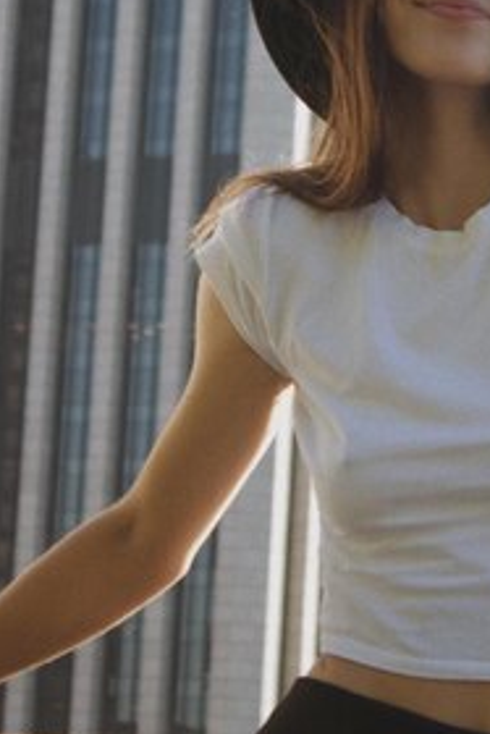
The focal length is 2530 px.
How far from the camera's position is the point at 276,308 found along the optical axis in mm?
2714

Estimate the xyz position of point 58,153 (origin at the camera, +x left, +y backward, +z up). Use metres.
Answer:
(3.95, -53.52, 4.53)

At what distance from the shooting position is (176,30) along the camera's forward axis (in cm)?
5295

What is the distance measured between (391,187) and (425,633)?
52 cm

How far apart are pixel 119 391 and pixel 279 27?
4953cm

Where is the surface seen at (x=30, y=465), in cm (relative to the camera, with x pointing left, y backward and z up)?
(443, -5247, -202)

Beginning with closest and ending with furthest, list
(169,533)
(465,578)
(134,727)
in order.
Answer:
1. (465,578)
2. (169,533)
3. (134,727)

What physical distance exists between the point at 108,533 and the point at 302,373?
0.49 m

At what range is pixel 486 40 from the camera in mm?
2650

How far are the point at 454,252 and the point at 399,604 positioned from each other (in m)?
0.36

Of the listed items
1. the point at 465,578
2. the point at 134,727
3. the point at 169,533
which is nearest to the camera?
the point at 465,578

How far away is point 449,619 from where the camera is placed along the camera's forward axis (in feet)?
7.97

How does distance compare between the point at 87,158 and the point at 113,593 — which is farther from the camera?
the point at 87,158

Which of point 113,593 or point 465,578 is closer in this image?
point 465,578

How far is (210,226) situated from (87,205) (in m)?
50.7

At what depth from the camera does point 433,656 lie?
243 cm

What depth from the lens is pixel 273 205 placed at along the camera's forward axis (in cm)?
276

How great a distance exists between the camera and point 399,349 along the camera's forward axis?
2.52 metres

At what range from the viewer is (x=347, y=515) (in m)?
2.52

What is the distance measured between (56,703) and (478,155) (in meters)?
50.4

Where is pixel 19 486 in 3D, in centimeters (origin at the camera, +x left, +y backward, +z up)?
(465, -5253, -245)

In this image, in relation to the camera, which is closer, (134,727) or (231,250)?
(231,250)

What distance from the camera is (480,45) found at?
2.65 m
